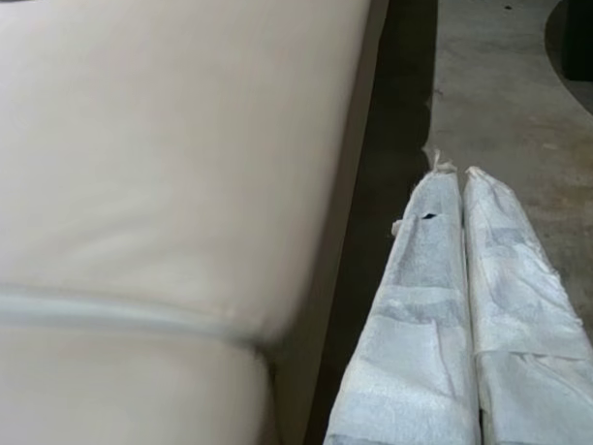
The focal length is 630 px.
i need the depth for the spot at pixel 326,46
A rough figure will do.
62 centimetres
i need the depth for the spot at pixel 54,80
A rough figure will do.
57 centimetres
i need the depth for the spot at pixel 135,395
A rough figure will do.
35 centimetres
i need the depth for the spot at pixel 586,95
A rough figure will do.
129 centimetres
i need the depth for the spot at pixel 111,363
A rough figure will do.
37 centimetres
